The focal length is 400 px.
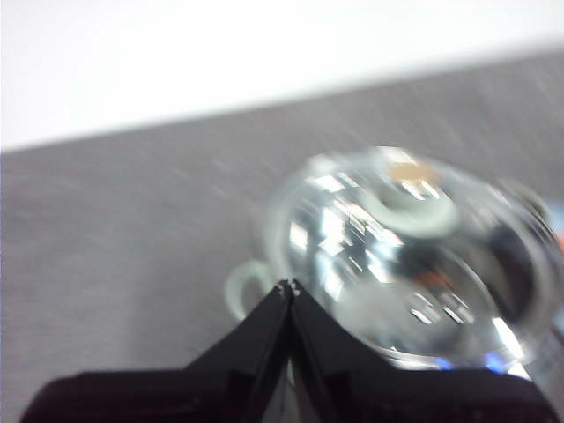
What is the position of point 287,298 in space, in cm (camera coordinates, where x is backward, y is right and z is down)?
(-11.4, 0.0, 2.5)

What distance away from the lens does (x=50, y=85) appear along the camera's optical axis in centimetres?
69.1

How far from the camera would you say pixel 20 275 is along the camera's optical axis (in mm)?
497

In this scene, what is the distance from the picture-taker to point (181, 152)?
70.7 cm

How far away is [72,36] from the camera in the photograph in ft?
2.15

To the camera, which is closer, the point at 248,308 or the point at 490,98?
the point at 248,308

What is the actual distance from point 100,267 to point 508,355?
0.45m

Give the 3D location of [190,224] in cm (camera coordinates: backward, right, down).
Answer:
(-56.2, -13.7, 1.7)

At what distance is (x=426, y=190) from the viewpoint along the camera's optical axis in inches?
11.31

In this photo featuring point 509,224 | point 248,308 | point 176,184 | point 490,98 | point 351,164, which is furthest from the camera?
point 490,98

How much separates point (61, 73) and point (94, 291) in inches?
16.61

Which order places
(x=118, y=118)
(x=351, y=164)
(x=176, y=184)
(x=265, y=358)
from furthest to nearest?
(x=118, y=118), (x=176, y=184), (x=351, y=164), (x=265, y=358)

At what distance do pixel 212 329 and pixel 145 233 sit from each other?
191 millimetres

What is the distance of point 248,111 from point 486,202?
0.55 meters

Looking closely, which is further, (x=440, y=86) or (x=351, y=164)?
(x=440, y=86)

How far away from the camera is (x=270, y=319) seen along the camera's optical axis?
0.10 meters

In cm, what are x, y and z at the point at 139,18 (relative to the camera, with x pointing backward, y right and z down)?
(-67.1, -24.8, -32.2)

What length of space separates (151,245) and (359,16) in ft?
1.98

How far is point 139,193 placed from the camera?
623 mm

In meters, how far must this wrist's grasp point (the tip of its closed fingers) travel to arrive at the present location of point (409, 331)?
0.26

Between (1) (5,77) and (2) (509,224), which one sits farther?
(1) (5,77)

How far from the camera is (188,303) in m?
0.45

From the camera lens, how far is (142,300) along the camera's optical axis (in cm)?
46.0

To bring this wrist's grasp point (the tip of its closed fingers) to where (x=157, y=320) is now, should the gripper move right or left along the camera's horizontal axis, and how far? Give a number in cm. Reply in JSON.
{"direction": "left", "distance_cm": 14.3}

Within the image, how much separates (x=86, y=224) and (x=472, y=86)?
793mm

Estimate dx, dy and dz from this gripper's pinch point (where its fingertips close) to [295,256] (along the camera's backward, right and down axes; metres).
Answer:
(-0.227, 0.006, 0.014)

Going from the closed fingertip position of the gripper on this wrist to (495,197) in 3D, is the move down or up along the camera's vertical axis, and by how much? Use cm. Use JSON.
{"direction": "up", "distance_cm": 4.0}
